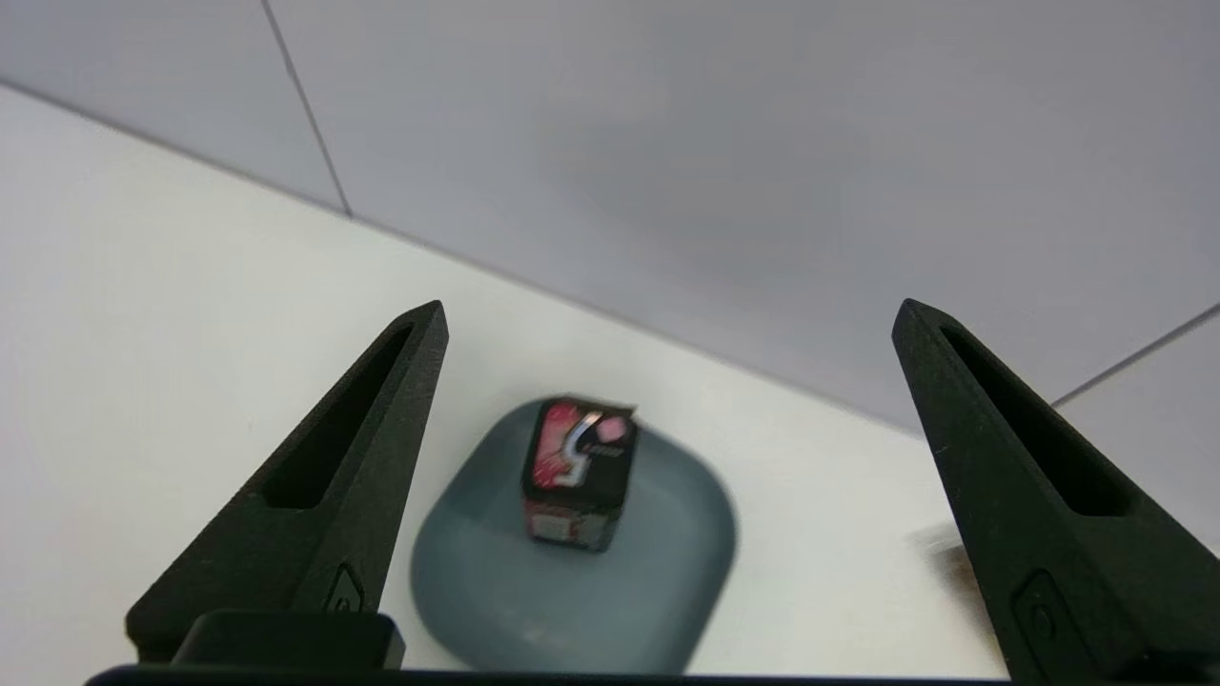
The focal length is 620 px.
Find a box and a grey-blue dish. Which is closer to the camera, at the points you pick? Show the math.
Box: at (586, 432), depth ≈ 25.4 cm
Grey-blue dish: at (531, 606), depth ≈ 29.2 cm
Compare the depths: 25.4 < 29.2
Closer to the camera: box
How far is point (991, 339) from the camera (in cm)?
28.1
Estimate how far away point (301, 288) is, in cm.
38.3
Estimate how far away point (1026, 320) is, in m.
0.26
